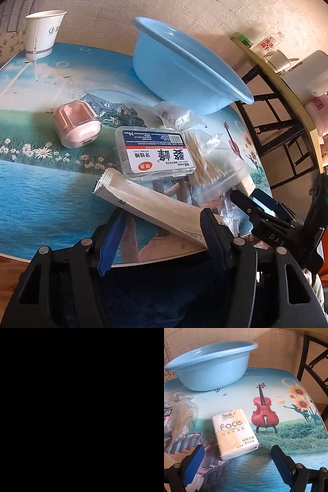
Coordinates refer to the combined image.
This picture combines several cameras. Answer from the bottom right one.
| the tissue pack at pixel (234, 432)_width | 1.8in |
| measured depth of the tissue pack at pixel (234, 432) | 4.6in |
